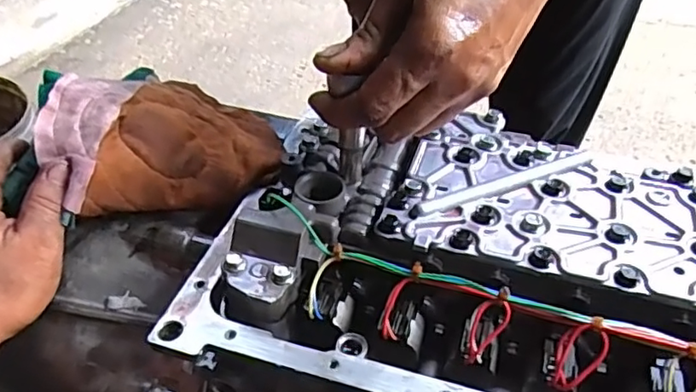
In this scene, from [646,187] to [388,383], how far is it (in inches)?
8.05

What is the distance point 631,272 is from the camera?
0.31 m

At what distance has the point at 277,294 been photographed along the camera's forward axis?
1.067 ft

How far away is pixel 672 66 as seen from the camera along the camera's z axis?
181.7 cm

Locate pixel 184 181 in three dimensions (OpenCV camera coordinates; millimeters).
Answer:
(-108, -10, 393)

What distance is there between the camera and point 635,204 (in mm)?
356

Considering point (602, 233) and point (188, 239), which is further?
point (188, 239)

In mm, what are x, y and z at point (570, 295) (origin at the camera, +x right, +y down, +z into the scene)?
(120, 54, 320)

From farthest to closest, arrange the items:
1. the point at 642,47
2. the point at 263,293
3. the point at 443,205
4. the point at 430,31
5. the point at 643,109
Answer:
the point at 642,47 → the point at 643,109 → the point at 443,205 → the point at 263,293 → the point at 430,31

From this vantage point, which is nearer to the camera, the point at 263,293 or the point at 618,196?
the point at 263,293

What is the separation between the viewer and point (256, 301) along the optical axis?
1.065 feet

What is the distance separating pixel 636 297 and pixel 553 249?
0.155 feet

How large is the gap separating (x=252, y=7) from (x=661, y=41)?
1.40 metres

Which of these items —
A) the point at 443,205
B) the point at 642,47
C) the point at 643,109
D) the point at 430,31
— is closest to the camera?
the point at 430,31

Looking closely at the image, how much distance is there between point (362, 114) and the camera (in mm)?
314

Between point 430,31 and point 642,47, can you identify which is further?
point 642,47

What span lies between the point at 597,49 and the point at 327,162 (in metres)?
0.46

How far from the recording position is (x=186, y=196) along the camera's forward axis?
0.39 meters

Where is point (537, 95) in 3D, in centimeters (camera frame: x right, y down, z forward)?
(23.2, -12.3, 72.4)

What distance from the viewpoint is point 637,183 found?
1.220 feet

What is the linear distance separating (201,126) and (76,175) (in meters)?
0.10

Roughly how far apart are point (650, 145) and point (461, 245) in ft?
4.57

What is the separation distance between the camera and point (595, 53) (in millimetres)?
707
